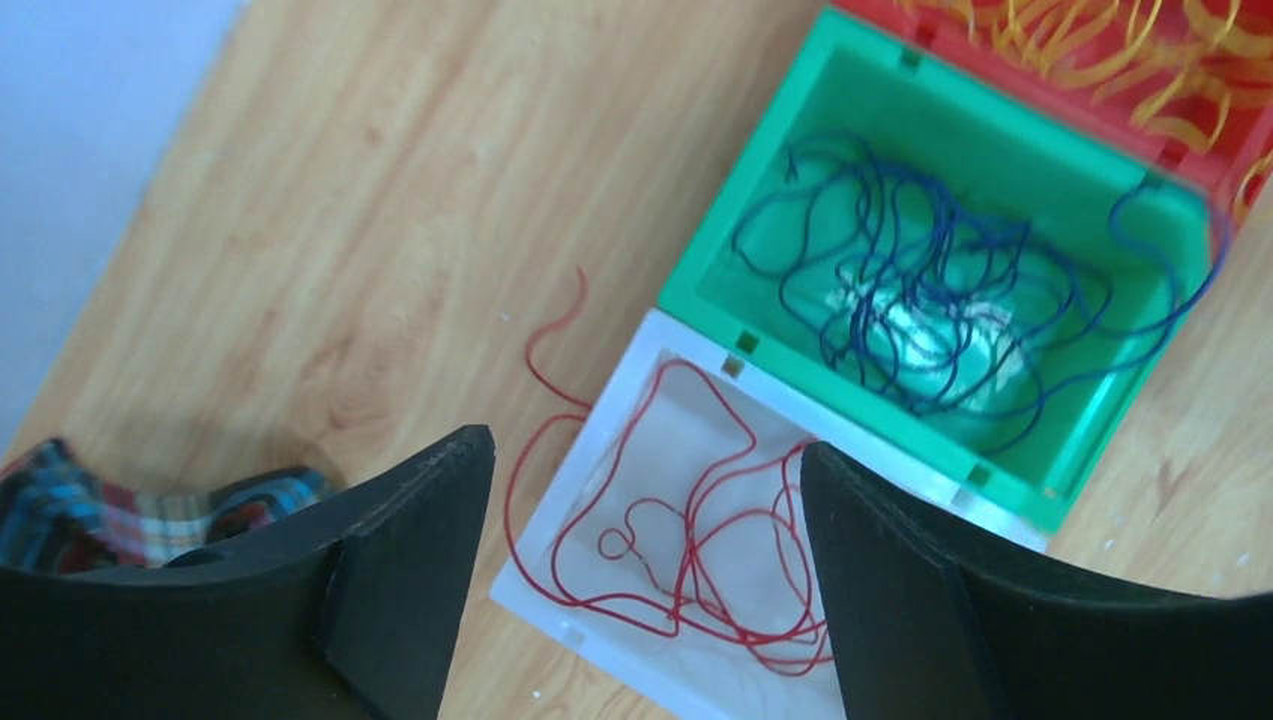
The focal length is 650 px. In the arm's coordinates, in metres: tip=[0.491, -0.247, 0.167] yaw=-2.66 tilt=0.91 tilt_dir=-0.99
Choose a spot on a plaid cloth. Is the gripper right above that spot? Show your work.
Plaid cloth: at (81, 525)
Where the gripper would land: (692, 416)
Offset right in the picture ≈ -0.277 m
Offset up in the picture ≈ -0.055 m
Picture right, in the arm's axes = (cos(yaw), sin(yaw)) = (cos(-2.66), sin(-2.66)) = (-0.886, -0.463)
Picture up, in the arm's axes = (-sin(yaw), cos(yaw)) = (0.463, -0.886)
Move = offset right × picture right + offset up × picture up = -0.277 × (-0.886, -0.463) + (-0.055) × (0.463, -0.886) = (0.220, 0.177) m
New position = tip + move = (0.491, -0.247) + (0.220, 0.177) = (0.711, -0.070) m
Length of the move = √(0.220² + 0.177²) = 0.282 m
Lined up (within 0.02 m)? 0.282 ≥ 0.02, so no
